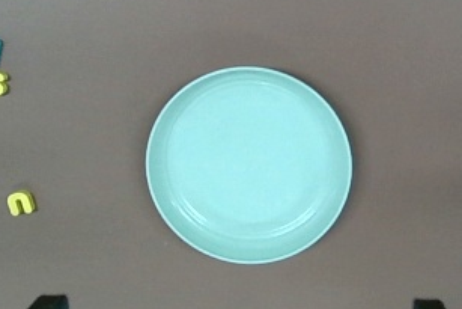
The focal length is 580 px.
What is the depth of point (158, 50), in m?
0.568
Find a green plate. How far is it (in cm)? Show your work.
Location: (249, 163)
Opposite edges: (176, 92), (321, 237)
Apparent span = sqrt((321 - 176)**2 + (237 - 92)**2) = 205 px
Physical span ~ 20.0 cm
Depth = focal length * physical span / apparent span = 580 * 20.0 / 205 = 56.6 cm
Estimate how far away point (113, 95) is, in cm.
57.9
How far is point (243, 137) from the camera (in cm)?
57.6
